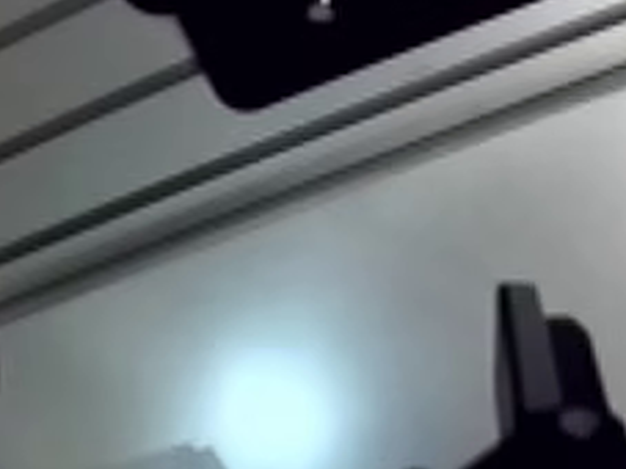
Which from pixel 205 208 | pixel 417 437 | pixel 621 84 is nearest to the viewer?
pixel 621 84

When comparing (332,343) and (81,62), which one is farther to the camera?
(332,343)

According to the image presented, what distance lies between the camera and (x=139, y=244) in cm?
52.4

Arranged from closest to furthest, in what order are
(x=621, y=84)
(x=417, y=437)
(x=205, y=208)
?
(x=621, y=84) < (x=205, y=208) < (x=417, y=437)

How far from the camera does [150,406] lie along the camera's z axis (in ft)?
1.83

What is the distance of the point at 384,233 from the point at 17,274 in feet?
0.63

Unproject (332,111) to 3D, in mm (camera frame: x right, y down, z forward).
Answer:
(9, -56, 483)

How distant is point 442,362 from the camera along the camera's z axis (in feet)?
1.75

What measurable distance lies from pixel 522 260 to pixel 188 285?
6.43 inches

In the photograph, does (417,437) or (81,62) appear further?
(417,437)

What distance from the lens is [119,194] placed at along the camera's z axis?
51.1 centimetres

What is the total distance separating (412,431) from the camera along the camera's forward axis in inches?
21.70

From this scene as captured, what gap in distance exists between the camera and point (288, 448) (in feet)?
1.85

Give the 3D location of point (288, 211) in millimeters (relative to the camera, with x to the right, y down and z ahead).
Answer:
(-12, -11, 499)

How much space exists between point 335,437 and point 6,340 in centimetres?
18.2

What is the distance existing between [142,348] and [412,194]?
162 mm

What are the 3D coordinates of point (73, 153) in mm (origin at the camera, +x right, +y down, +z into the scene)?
(-116, -38, 502)

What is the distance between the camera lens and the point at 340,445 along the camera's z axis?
559 mm

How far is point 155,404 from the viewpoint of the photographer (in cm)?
55.5

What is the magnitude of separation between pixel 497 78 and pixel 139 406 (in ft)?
0.84

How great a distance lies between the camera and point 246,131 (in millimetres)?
491

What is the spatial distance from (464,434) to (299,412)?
0.291 ft
